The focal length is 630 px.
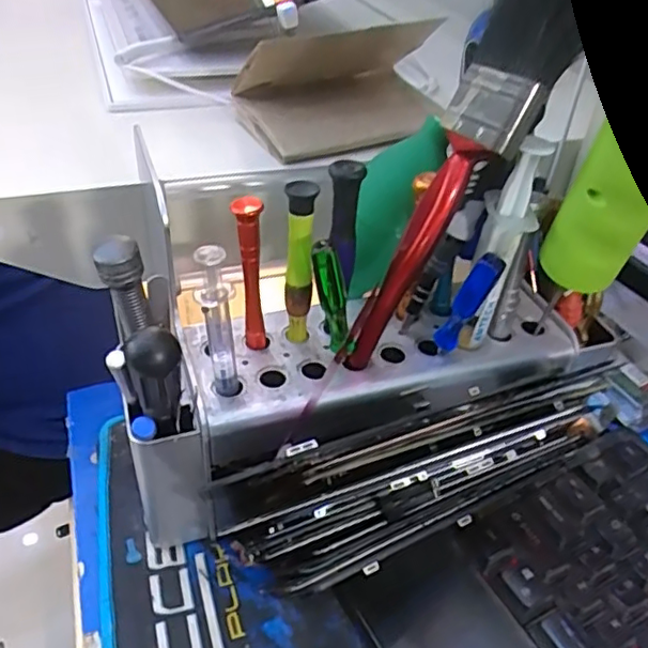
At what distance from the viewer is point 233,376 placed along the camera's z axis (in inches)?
11.17

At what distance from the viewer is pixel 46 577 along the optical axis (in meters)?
1.142

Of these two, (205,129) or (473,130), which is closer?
(473,130)

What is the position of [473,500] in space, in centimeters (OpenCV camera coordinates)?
(6.7, 7.9, 28.3)

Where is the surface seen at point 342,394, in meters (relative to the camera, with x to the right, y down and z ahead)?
(0.009, 0.033, 0.295)

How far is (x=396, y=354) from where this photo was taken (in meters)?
0.315

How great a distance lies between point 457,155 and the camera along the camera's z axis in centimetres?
27.1

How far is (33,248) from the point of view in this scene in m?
0.384

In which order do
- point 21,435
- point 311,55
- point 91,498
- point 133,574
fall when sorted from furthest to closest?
point 21,435
point 311,55
point 91,498
point 133,574

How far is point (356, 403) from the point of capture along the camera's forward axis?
0.294 meters

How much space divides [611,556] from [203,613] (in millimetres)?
192

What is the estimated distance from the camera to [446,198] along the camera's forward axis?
10.77 inches

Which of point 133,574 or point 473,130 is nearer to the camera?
point 473,130

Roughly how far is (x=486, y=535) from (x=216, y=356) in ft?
0.504

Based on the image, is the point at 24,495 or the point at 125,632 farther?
the point at 24,495

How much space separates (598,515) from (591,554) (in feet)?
0.072

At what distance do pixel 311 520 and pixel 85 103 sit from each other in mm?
458

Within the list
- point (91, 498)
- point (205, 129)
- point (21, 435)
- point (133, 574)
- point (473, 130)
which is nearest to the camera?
point (473, 130)

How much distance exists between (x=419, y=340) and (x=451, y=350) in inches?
0.74

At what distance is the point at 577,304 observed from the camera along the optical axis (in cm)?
35.6

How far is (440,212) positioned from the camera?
0.902 ft

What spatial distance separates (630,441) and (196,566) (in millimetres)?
239

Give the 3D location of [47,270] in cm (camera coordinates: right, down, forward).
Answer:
(-16.7, -3.3, 38.4)
